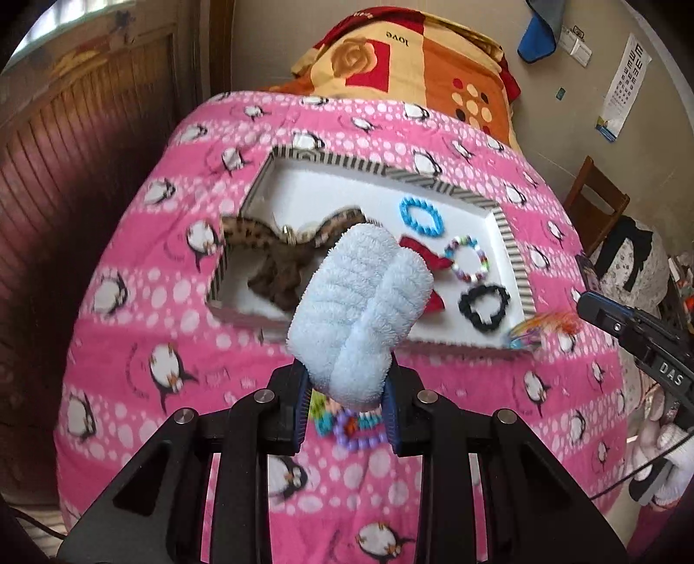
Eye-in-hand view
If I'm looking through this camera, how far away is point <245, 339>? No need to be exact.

22 cm.

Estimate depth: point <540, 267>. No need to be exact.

35 cm.

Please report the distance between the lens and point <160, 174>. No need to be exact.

28 cm.

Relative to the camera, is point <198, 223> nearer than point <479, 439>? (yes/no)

No.

